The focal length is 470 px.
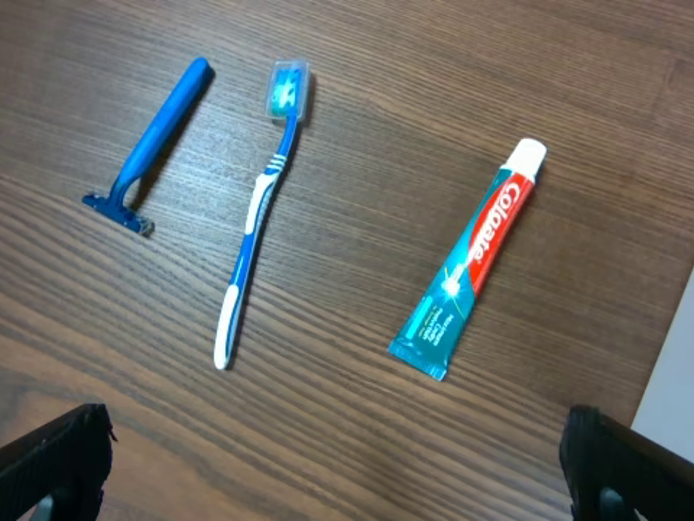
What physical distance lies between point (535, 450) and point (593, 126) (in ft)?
0.635

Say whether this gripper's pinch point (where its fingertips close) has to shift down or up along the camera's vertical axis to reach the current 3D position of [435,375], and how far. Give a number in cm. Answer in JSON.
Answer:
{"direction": "down", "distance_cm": 3.1}

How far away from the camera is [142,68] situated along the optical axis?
0.295 metres

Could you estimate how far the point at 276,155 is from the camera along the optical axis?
0.277 m

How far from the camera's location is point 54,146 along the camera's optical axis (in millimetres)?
292

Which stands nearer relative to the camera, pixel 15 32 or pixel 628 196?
pixel 628 196

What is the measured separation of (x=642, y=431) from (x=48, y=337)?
344 mm

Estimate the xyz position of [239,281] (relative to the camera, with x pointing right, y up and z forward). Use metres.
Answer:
(-0.063, -0.012, 0.272)

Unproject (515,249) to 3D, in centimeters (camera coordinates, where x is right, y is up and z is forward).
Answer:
(9.9, 0.6, 27.7)

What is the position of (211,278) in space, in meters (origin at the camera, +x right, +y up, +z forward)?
(-0.081, -0.011, 0.281)

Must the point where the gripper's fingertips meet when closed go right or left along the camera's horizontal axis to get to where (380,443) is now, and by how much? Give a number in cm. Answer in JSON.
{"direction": "right", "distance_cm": 2.2}

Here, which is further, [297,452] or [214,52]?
[214,52]

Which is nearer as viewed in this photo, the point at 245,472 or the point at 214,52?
the point at 245,472

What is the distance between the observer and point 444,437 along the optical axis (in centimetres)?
26.9

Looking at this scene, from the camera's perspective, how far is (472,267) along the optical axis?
10.21 inches

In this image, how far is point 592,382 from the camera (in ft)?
0.882

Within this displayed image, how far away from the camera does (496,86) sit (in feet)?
0.943

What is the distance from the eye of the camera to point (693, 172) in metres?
0.279

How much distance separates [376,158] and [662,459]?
236 mm

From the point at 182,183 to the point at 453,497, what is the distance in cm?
24.4

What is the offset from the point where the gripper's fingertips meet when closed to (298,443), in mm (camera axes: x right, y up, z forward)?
(-26, -72, 176)

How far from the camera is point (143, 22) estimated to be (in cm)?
29.8

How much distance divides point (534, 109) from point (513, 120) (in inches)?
0.56

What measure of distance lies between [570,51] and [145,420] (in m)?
0.340

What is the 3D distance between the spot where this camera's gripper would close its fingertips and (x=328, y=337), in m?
0.181
